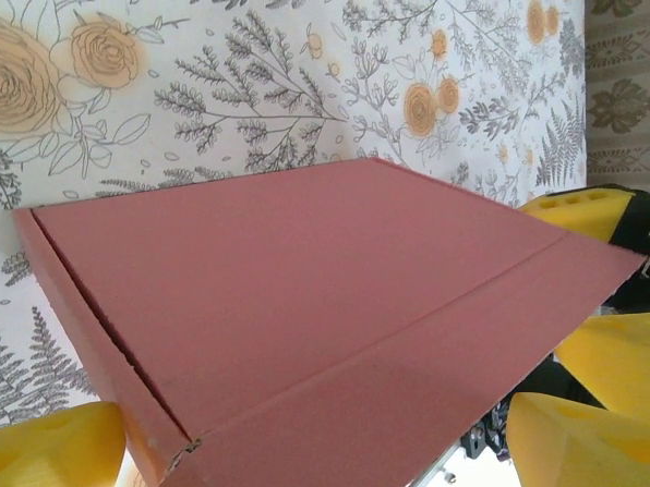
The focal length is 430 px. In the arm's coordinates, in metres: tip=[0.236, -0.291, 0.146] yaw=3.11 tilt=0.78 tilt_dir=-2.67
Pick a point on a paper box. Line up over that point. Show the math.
Paper box: pixel (297, 332)
Where the gripper would land: (312, 417)
Gap right in the picture ≈ 0.008 m (measured in the arm's xy plane; from this camera angle, the point appears left of the landing spot)
Gap up in the picture ≈ 0.014 m
Picture right, in the arm's axes = (cos(yaw), sin(yaw)) = (cos(3.11), sin(3.11)) = (-1.000, 0.032)
Picture up, in the arm's axes = (-sin(yaw), cos(yaw)) = (-0.032, -1.000)
Move = gap right × picture right + gap up × picture up = 0.008 × (-1.000, 0.032) + 0.014 × (-0.032, -1.000) = (-0.008, -0.014) m
Target = tip + move = (0.236, -0.291) + (-0.008, -0.014) = (0.228, -0.305) m
Distance to move = √((-0.008)² + (-0.014)²) = 0.016 m
Lined up to begin with (within 0.02 m)? 0.016 < 0.02, so yes
